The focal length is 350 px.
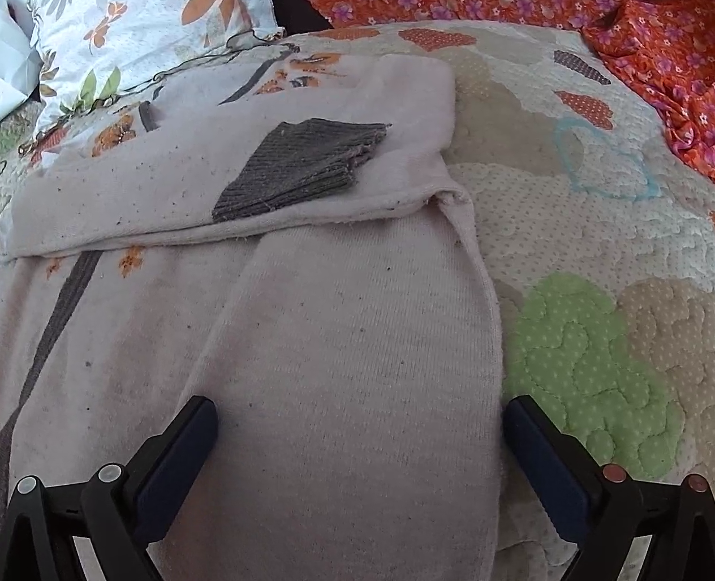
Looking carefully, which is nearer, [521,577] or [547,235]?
[521,577]

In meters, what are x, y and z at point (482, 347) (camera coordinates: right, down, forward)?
(0.043, 0.020, 0.114)

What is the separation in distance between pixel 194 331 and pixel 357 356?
6.5 cm

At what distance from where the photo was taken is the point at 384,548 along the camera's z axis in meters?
0.082

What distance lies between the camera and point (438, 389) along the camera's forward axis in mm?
107

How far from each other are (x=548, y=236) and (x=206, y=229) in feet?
0.536

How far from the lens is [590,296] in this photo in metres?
0.130

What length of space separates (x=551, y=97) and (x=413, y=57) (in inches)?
4.85

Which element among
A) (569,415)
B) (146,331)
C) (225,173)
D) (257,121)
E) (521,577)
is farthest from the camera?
(257,121)

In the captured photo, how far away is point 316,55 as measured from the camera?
27.3cm

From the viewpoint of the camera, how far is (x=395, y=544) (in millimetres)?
82

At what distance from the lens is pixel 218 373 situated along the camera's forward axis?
0.373 ft

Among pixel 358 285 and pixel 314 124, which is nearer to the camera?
pixel 358 285

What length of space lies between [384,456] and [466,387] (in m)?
0.035

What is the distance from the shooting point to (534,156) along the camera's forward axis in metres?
0.190

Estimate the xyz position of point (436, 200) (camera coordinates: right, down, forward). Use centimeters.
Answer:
(3.6, -4.1, 15.2)

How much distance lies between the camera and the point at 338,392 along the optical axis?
11.0 cm

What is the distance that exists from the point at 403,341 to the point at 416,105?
0.157m

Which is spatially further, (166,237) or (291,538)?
(166,237)

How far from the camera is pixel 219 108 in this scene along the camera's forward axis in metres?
0.214

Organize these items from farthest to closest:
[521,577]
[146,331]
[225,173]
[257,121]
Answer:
[257,121] > [225,173] > [146,331] > [521,577]

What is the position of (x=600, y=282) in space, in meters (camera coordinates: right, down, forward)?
(0.114, -0.005, 0.135)

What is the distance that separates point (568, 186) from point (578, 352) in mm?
112
